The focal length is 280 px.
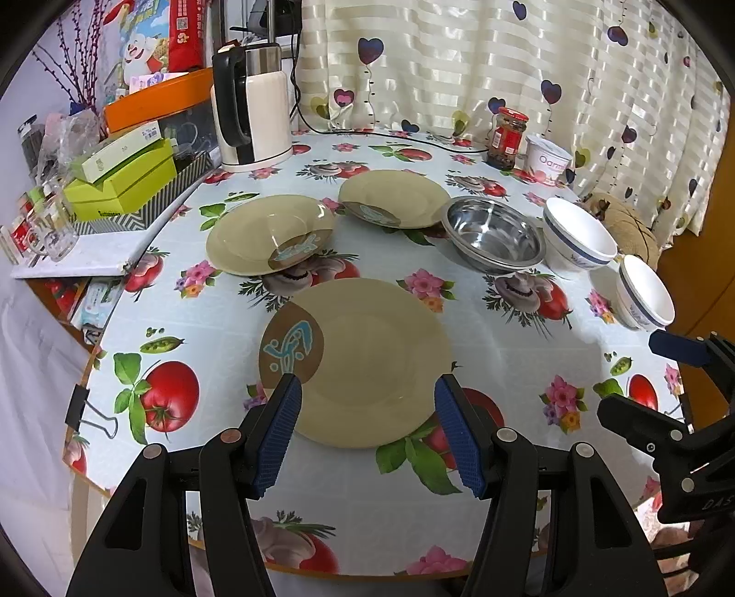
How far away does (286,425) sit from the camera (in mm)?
95

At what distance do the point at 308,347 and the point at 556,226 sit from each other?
0.285 metres

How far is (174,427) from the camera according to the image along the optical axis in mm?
176

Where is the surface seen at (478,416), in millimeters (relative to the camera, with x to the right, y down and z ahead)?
(38, 36, 85)

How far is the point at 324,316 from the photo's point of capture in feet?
0.793

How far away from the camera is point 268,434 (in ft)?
0.258

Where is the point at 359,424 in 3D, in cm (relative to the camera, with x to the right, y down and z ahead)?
(-0.4, 8.0, 18.5)

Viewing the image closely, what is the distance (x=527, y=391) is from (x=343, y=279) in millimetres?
193

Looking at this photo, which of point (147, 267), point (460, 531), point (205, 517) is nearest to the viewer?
point (205, 517)

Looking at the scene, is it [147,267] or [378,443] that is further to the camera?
[147,267]

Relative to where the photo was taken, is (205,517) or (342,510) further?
(342,510)

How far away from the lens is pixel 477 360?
0.227m

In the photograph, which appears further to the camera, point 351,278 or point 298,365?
point 351,278

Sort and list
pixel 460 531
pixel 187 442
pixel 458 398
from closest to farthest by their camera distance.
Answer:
pixel 458 398 → pixel 460 531 → pixel 187 442

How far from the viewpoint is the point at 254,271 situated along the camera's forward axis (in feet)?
0.840

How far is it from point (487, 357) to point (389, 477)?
130mm

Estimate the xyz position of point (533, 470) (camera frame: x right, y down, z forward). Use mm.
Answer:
(45, 43, 57)

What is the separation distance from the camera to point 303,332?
230 mm

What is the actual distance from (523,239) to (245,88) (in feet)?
1.527

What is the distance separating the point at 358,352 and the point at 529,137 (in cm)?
58.7

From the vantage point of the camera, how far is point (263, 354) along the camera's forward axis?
8.18 inches

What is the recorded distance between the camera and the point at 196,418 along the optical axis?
0.602 ft

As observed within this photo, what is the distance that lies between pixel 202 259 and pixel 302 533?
296 millimetres
